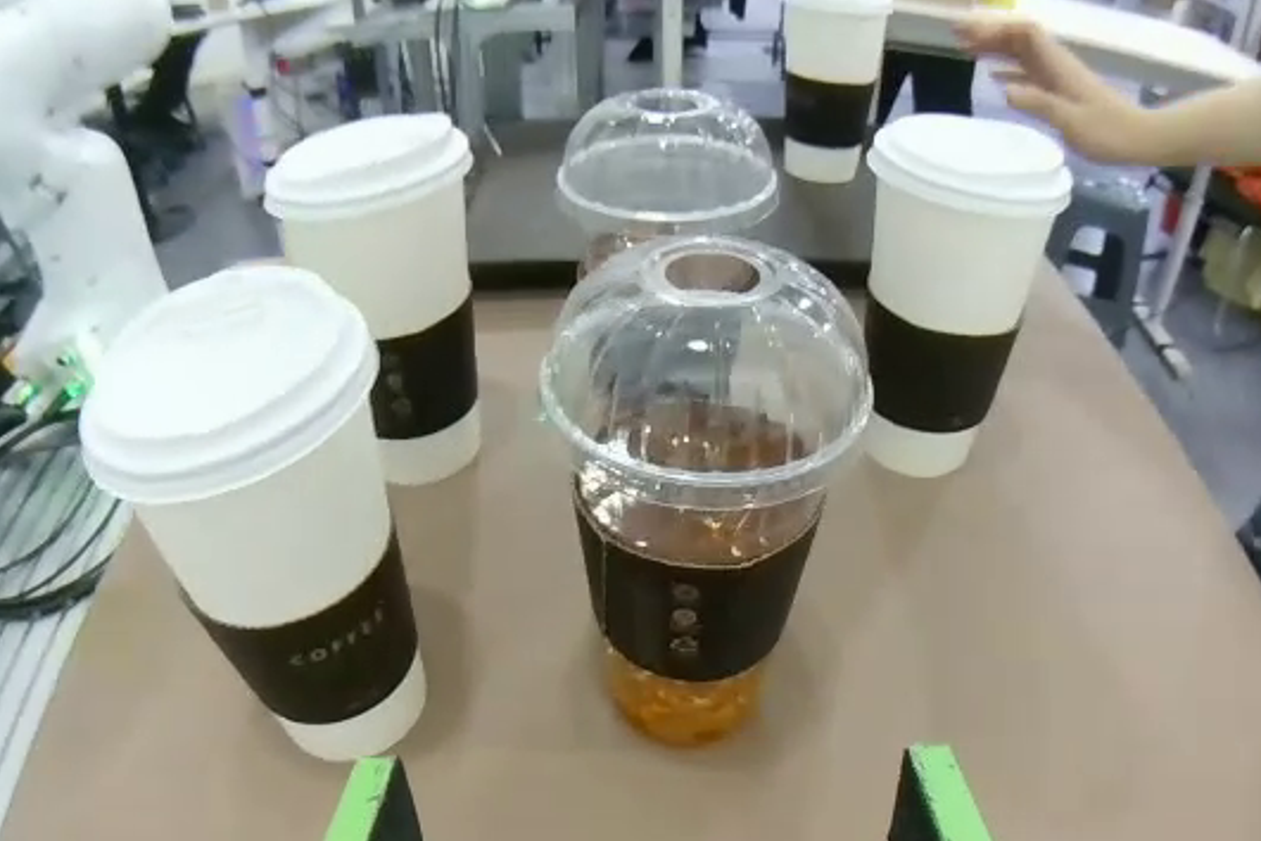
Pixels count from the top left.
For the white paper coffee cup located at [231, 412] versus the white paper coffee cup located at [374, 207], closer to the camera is the white paper coffee cup located at [231, 412].
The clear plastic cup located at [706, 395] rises 17.7 centimeters from the table.
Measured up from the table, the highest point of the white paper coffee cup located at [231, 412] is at 16.9 centimeters.
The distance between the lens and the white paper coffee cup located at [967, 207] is 30.4 centimeters.
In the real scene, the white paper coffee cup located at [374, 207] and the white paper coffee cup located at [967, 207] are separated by 22.8 centimeters, point to point.
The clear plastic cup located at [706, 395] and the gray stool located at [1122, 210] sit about 226.4 centimeters from each other.
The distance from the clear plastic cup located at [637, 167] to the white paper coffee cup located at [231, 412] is 18.6 centimeters.
